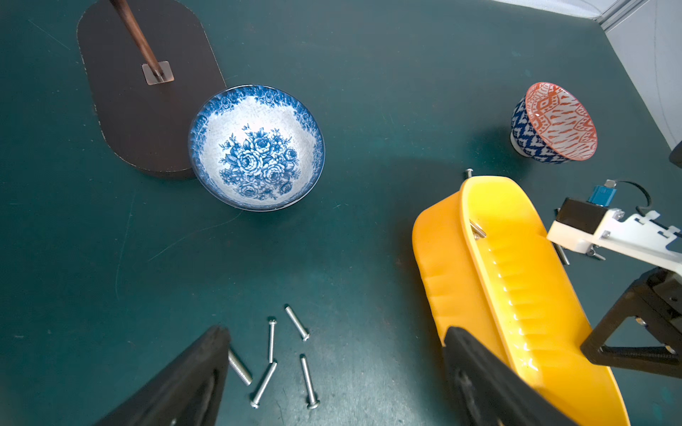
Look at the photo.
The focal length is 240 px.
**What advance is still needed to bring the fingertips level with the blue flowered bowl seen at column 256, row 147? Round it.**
19 centimeters or so.

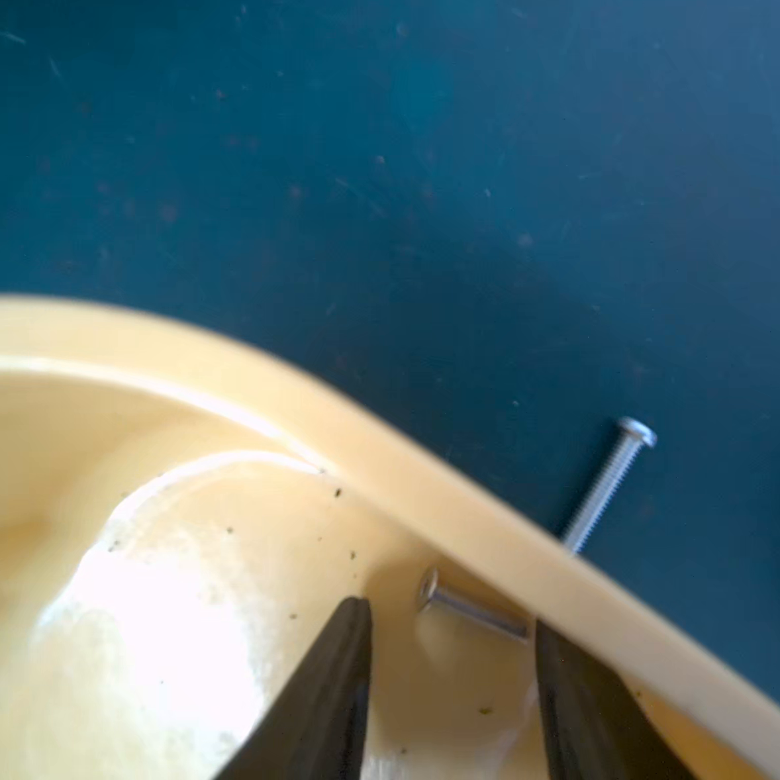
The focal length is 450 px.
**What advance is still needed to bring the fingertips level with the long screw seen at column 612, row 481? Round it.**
3 centimeters or so.

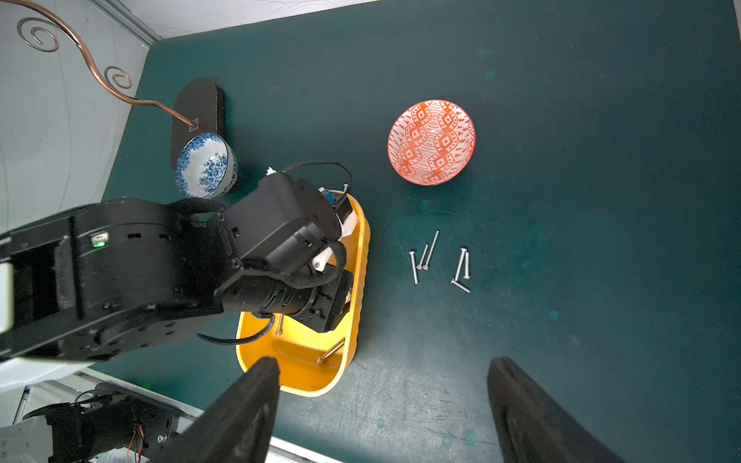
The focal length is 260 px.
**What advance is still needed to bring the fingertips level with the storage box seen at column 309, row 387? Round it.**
15 centimeters or so.

